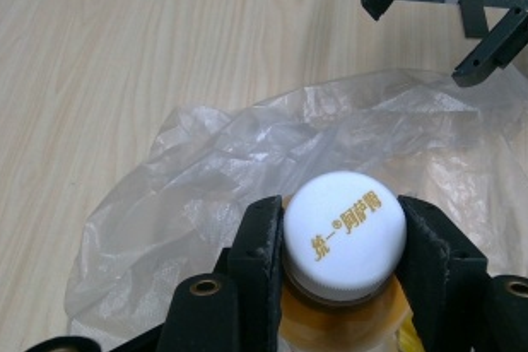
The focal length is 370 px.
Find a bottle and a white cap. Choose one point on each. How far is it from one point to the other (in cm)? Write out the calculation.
Bottle: at (344, 301), depth ≈ 9.4 cm
White cap: at (344, 224), depth ≈ 9.2 cm
Difference across the image ≈ 2.0 cm
Depth difference = 9.4 - 9.2 = 0.2 cm
Distance = √(difference across the image² + depth difference²) = √(2.0² + 0.2²) = 2.0 cm
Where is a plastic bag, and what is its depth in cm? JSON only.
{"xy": [398, 127], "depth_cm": 25.9}
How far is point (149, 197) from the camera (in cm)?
25.8
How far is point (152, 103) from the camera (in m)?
0.30
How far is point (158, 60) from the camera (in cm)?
31.2
